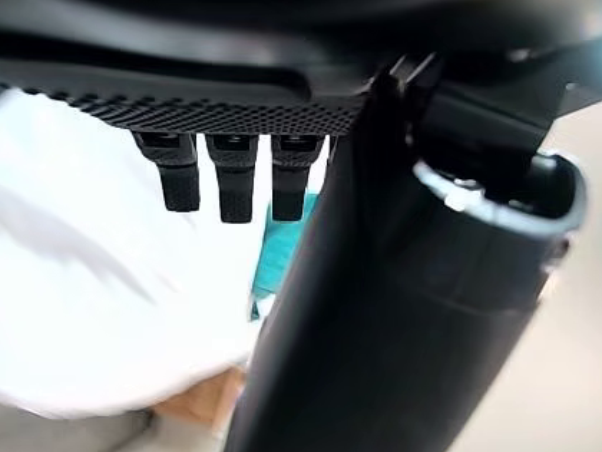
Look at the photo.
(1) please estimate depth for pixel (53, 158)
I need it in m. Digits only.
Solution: 0.434
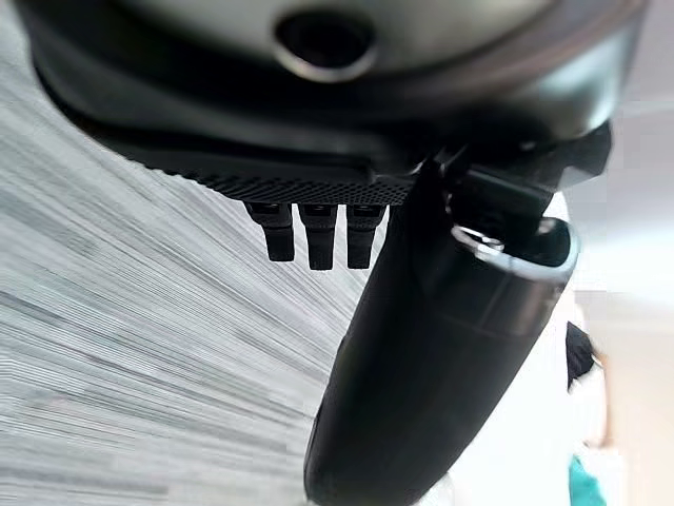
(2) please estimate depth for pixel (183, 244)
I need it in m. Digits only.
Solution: 0.476
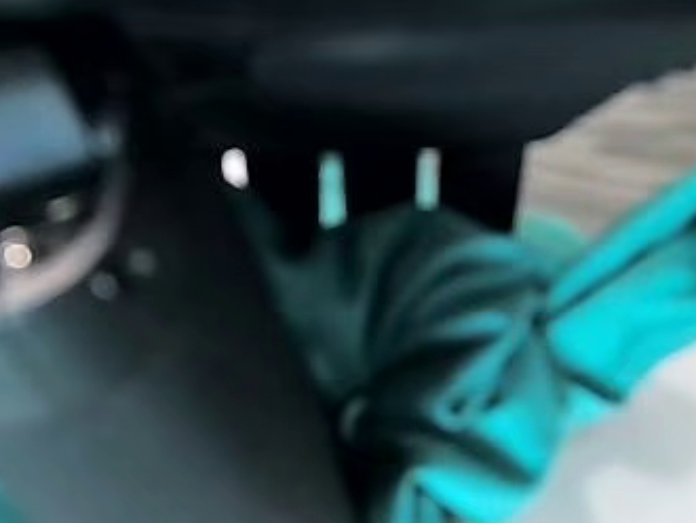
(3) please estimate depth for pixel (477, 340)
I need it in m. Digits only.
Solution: 0.087
